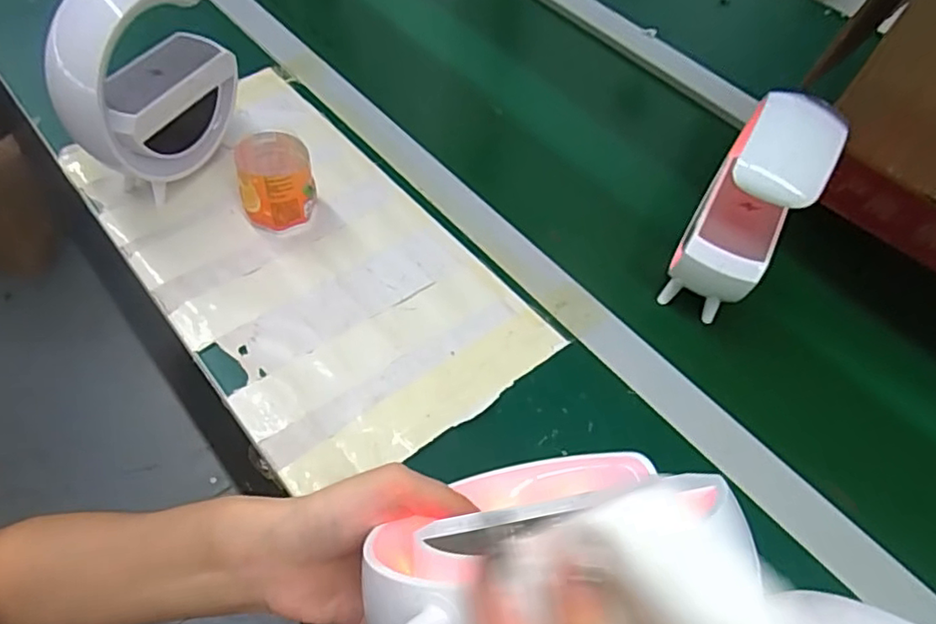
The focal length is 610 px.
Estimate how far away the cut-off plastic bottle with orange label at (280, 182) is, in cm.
51.9
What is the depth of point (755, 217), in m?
0.419
